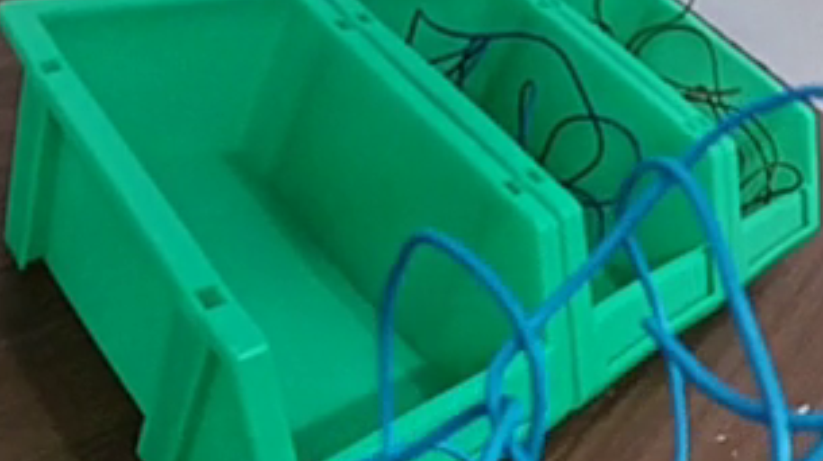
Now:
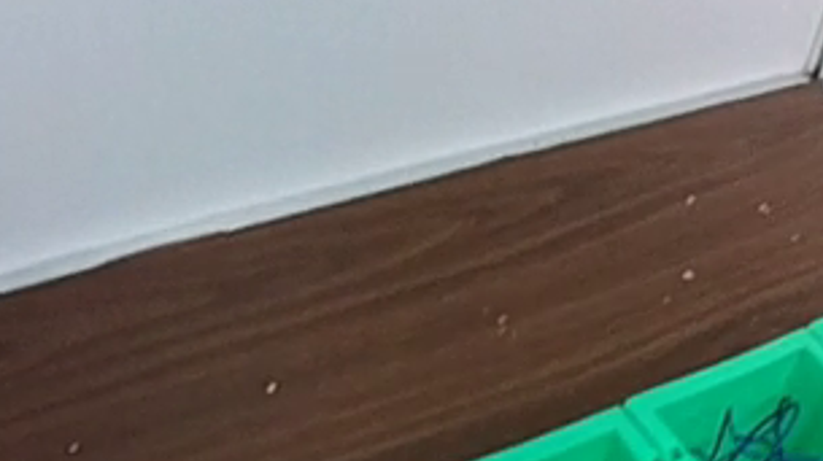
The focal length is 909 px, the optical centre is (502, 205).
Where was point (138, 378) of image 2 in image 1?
out of view
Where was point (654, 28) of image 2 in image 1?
out of view
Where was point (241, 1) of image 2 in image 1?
out of view
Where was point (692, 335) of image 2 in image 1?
hidden
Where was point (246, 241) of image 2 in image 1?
out of view
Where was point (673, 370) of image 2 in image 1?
hidden
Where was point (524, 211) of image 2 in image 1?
out of view
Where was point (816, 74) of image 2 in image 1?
out of view
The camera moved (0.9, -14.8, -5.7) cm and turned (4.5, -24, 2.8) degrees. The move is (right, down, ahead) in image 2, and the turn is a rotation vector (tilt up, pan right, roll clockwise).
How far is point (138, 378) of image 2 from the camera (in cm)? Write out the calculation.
Match in image 1: out of view, so can't triangulate
Depth ≈ 46.2 cm
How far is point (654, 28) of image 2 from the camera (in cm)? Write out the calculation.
Match in image 1: out of view, so can't triangulate
Depth ≈ 73.3 cm
